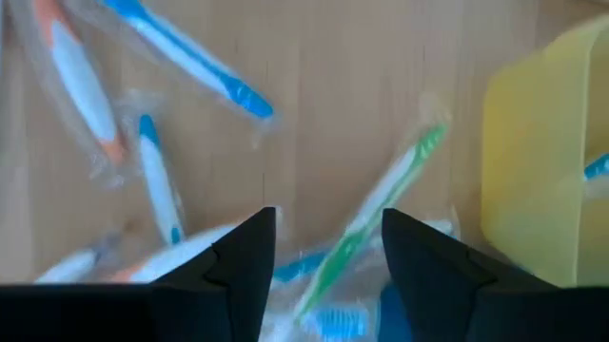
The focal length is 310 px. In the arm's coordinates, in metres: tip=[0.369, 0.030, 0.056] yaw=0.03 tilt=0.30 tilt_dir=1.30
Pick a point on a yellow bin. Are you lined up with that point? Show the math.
Yellow bin: at (542, 151)
Going straight down, the gripper lands at: (311, 192)
Gap right in the image ≈ 0.101 m
Gap up in the image ≈ 0.025 m
Image right, in the arm's axes = (cos(yaw), sin(yaw)) = (cos(0.03), sin(0.03)) = (1.000, 0.030)
Image up, in the arm's axes = (-sin(yaw), cos(yaw)) = (-0.030, 1.000)
Move = gap right × image right + gap up × image up = 0.101 × (1.000, 0.030) + 0.025 × (-0.030, 1.000) = (0.100, 0.028) m
New position = tip + move = (0.369, 0.030) + (0.100, 0.028) = (0.469, 0.058) m
Distance to move = √(0.100² + 0.028²) = 0.104 m
Lined up (within 0.02 m)? 0.104 ≥ 0.02, so no
